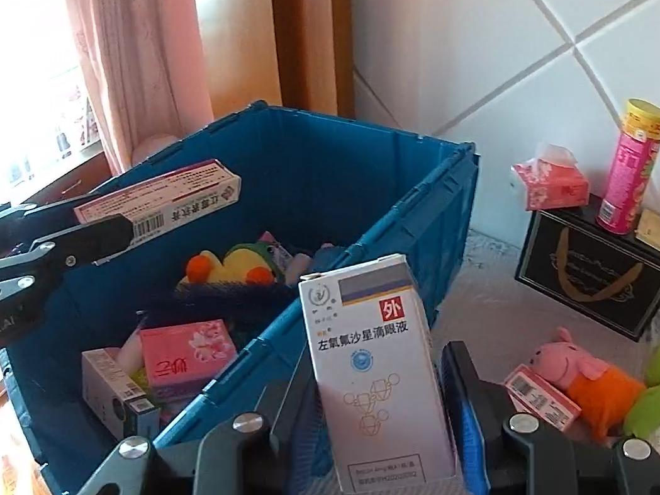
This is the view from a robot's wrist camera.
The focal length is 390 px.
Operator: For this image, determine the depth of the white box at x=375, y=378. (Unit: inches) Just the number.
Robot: 3.7
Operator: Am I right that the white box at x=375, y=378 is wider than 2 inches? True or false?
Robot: False.
